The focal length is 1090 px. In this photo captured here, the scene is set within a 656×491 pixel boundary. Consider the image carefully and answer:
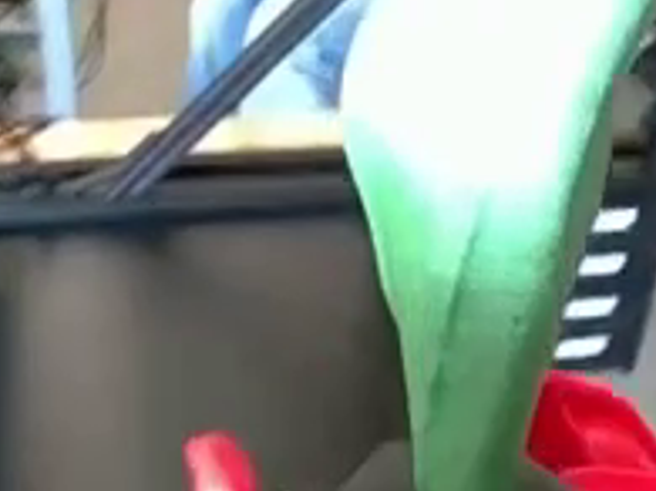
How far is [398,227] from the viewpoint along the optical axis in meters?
0.086

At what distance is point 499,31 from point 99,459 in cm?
55.0

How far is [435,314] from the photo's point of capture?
8.5 centimetres

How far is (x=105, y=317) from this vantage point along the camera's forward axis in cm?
71.4

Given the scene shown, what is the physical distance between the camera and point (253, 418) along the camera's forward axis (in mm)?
630

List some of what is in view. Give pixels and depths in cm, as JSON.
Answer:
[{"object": "green stem", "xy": [452, 337], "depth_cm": 8.4}]

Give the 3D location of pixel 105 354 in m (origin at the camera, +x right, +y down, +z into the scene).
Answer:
(-0.138, 0.069, 0.680)

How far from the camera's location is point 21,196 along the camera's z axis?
820mm

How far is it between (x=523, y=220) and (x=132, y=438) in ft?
1.823

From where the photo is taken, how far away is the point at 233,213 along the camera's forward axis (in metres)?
0.848

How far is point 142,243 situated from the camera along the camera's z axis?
0.801m

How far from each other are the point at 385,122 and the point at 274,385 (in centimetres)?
58.4

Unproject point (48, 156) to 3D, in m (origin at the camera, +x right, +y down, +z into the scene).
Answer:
(-0.223, -0.070, 0.882)

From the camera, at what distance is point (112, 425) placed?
62.1 centimetres
